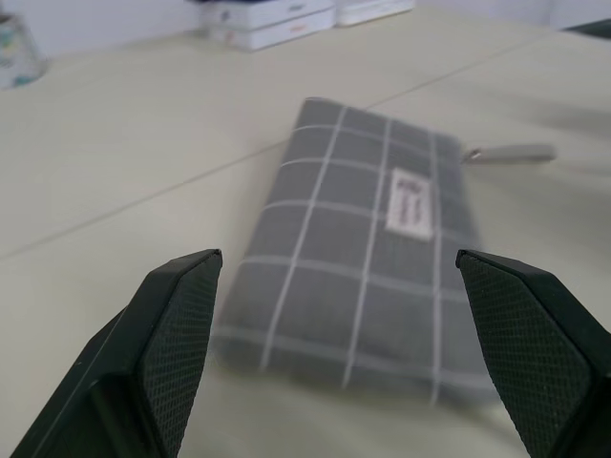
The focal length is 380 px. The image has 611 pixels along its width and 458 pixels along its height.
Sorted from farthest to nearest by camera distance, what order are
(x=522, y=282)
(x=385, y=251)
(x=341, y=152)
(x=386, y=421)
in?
(x=341, y=152) > (x=385, y=251) > (x=386, y=421) > (x=522, y=282)

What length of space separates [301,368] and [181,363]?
71 millimetres

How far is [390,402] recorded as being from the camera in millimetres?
138

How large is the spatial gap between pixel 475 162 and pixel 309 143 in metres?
0.132

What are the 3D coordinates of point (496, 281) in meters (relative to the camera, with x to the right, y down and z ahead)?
(0.043, 0.011, 0.084)

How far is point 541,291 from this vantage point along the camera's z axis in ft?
0.232

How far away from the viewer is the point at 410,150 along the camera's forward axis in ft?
0.800

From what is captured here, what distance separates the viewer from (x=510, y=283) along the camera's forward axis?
7.8cm

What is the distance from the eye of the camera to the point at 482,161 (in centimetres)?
27.6

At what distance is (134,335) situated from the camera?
61 mm

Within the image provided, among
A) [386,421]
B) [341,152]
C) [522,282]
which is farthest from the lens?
[341,152]

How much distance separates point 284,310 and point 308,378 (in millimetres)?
28

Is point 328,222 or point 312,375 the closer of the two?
point 312,375

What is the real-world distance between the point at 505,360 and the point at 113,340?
78 millimetres

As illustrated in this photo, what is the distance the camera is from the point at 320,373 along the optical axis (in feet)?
0.441

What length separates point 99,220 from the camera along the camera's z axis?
9.11 inches

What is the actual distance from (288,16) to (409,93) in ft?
0.771

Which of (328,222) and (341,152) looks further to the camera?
(341,152)

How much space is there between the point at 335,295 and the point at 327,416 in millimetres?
45

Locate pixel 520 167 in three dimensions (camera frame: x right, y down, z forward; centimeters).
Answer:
(15.7, -4.6, 27.0)

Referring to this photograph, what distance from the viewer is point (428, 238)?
0.626 feet

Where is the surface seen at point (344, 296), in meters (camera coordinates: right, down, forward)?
(0.017, 0.027, 0.155)

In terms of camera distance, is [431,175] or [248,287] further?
[431,175]
